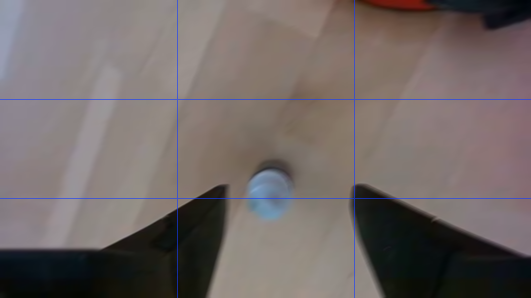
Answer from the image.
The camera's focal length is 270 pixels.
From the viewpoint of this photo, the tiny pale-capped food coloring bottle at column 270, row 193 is 12 cm away.
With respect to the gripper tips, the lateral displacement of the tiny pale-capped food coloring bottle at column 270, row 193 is 1 cm to the left.
